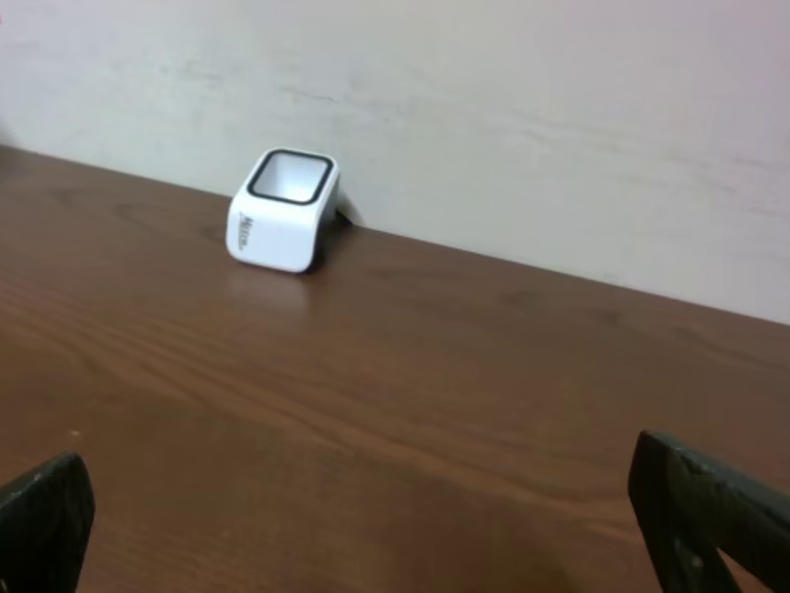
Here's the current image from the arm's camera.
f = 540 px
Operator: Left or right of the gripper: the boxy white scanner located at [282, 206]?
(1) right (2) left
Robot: 2
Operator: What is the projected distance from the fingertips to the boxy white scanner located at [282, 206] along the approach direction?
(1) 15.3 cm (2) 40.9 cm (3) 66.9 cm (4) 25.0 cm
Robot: 2
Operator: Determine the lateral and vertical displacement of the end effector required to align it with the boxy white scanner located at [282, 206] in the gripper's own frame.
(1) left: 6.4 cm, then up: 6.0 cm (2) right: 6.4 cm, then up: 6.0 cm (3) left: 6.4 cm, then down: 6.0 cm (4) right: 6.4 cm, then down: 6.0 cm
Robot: 3
